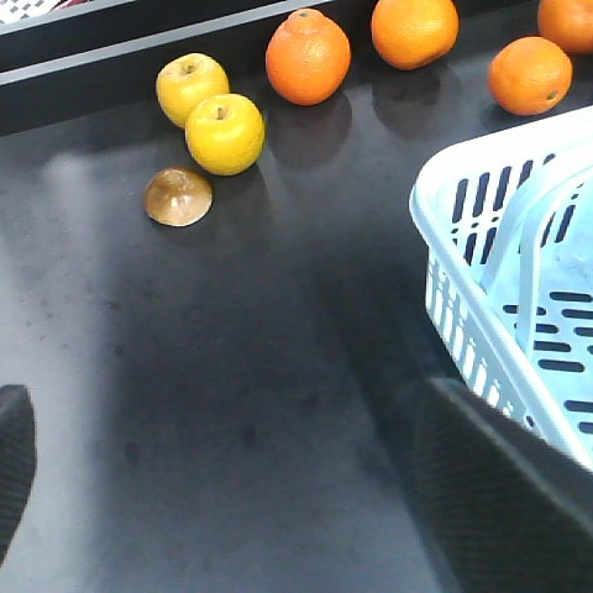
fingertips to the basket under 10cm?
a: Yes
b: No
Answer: b
